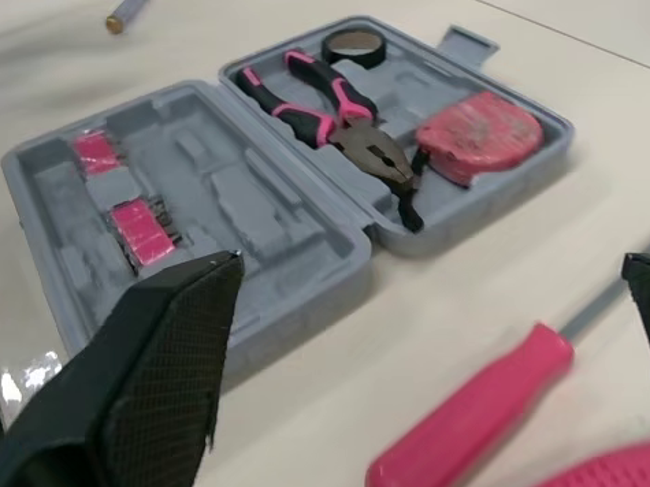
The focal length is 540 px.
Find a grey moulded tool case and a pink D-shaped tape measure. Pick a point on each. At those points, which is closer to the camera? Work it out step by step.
Grey moulded tool case: at (241, 185), depth ≈ 27.4 cm
Pink D-shaped tape measure: at (408, 482), depth ≈ 15.9 cm
Depths: 15.9 < 27.4
Answer: pink D-shaped tape measure
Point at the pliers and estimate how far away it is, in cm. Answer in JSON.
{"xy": [378, 155], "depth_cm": 28.0}
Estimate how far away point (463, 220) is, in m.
0.246
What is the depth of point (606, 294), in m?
0.215
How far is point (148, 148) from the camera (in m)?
0.309
